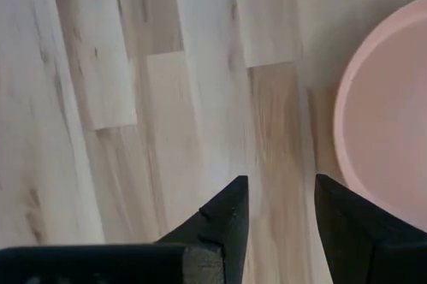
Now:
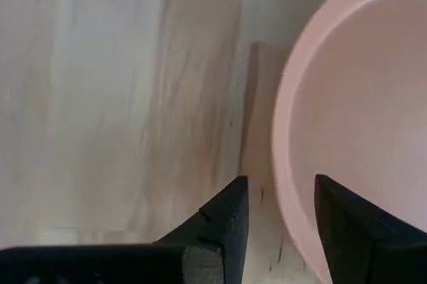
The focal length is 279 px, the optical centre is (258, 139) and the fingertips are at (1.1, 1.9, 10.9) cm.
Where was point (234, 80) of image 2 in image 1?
[302, 115]
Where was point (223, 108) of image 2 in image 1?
[299, 135]
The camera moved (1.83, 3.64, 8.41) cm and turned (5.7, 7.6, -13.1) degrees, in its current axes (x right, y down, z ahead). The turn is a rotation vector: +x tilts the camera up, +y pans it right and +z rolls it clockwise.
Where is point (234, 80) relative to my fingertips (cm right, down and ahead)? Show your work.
Same point in image 1: (302, 115)
Lens distortion: small
Without the rotation = (302, 115) rotated by (-5.7, -7.6, 13.1) degrees = (266, 149)
Shift in y = 149 - 80 = 69 px
Pixels from centre = 149 - 139 = 10 px
Depth = (focal length * move down - pixels from centre * move ahead) / shift = (279 * 3.64 - 10 * 8.41) / 69 = (1015.56 - 84.1) / 69 = 931.46 / 69 = 13.5 cm
Right of the camera = (x - centre x) * depth / focal length = (234 - 258) * 13.5 / 279 = -1.2 cm
Down from the camera = (y - centre y) * depth / focal length = (80 - 139) * 13.5 / 279 = -2.9 cm
From the fingertips = (right, down, depth) - fingertips = (-1.2, -2.9, 13.5) - (1.1, 1.9, 10.9) = (-2.3, -4.8, 2.6) cm
Would closing now pinch that exact spot? no
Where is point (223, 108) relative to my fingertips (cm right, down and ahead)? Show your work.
Same point in image 1: (299, 135)
Lens distortion: small
Without the rotation = (299, 135) rotated by (-5.7, -7.6, 13.1) degrees = (259, 168)
Shift in y = 168 - 108 = 60 px
Pixels from centre = 168 - 139 = 29 px
Depth = (focal length * move down - pixels from centre * move ahead) / shift = (279 * 3.64 - 29 * 8.41) / 60 = (1015.56 - 243.89) / 60 = 771.67 / 60 = 12.9 cm
Right of the camera = (x - centre x) * depth / focal length = (223 - 258) * 12.9 / 279 = -1.6 cm
Down from the camera = (y - centre y) * depth / focal length = (108 - 139) * 12.9 / 279 = -1.4 cm
From the fingertips = (right, down, depth) - fingertips = (-1.6, -1.4, 12.9) - (1.1, 1.9, 10.9) = (-2.7, -3.3, 2.0) cm
Would closing now pinch that exact spot? no
